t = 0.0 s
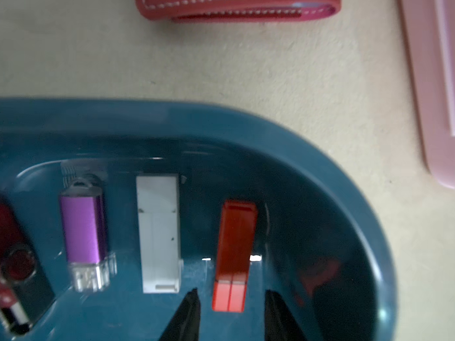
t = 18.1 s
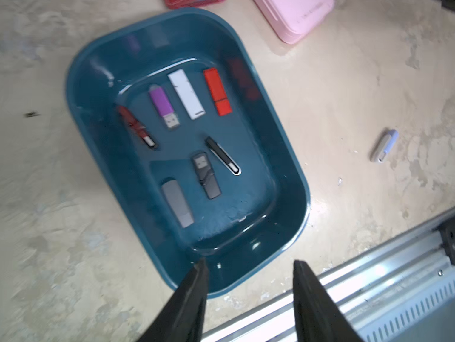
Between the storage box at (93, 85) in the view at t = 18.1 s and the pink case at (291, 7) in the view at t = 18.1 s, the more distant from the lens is the pink case.
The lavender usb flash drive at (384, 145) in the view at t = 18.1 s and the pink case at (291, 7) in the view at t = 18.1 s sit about 23 cm from each other.
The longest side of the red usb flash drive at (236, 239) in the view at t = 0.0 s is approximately 5 cm.
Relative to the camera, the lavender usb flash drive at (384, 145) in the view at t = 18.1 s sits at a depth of 31 cm.
